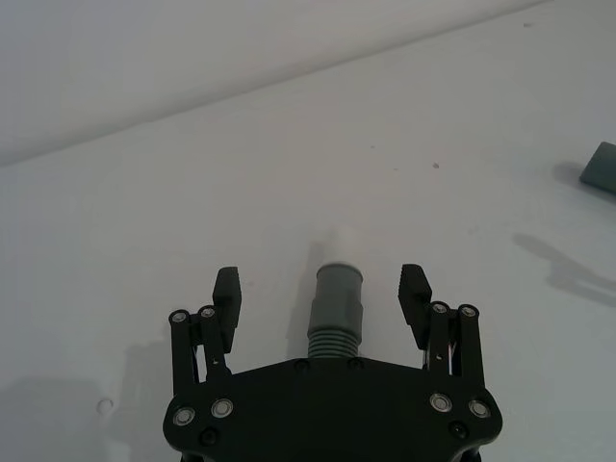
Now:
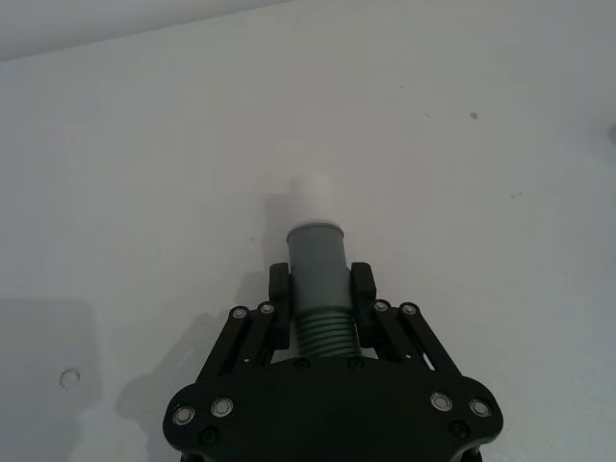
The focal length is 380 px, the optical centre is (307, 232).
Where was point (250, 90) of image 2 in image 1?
[245, 167]
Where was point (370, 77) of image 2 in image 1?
[342, 148]
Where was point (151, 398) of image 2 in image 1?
hidden
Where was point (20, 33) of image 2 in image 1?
[63, 136]
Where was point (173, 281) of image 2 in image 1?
hidden
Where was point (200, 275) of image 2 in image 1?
hidden
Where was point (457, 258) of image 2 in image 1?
hidden
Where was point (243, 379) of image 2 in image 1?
on the gripper
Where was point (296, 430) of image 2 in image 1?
on the gripper
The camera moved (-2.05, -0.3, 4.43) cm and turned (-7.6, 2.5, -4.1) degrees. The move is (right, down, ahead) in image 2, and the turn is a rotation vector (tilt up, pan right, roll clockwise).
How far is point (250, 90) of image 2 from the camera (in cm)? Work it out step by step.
Match in image 1: (245, 167)
Lens distortion: small
Corrected for the turn = (245, 167) rotated by (7.6, -2.5, 4.1) degrees = (232, 108)
Parallax in x = 232 - 250 = -18 px
Pixels from centre = 232 - 307 = -75 px
Depth = (focal length * move right - pixels from centre * move ahead) / parallax = (380 * (-2.05) - (-75) * 4.43) / (-18) = (-779 - (-332.25)) / (-18) = -446.75 / (-18) = 24.8 cm
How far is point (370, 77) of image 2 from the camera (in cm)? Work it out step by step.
Match in image 1: (342, 148)
Lens distortion: small
Corrected for the turn = (342, 148) rotated by (7.6, -2.5, 4.1) degrees = (334, 96)
Parallax in x = 334 - 370 = -36 px
Pixels from centre = 334 - 307 = 27 px
Depth = (focal length * move right - pixels from centre * move ahead) / parallax = (380 * (-2.05) - 27 * 4.43) / (-36) = (-779 - 119.61) / (-36) = -898.61 / (-36) = 25.0 cm
